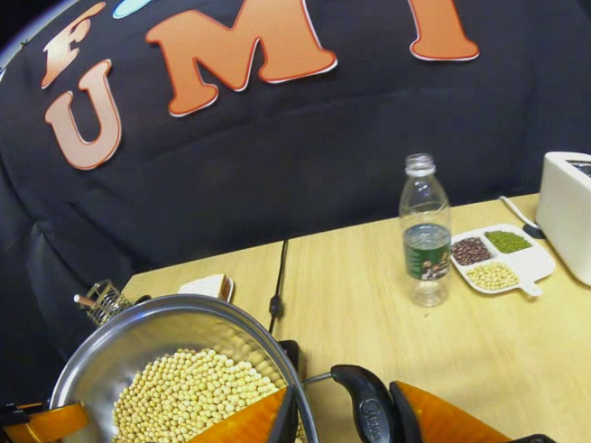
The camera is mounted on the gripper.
the pot at 156,327 to the wooden table at 571,363 dist (m):
0.461
depth reading for the pot at 156,327 (m):
0.226
point-to-point distance the beans at 183,399–the point at 393,328 (m):
0.281
camera depth of the wooden table at 571,363 (m):
0.179
the point at 207,244 distance from the point at 383,106 (m):
0.559
the beans at 183,399 z-depth (m):
0.181
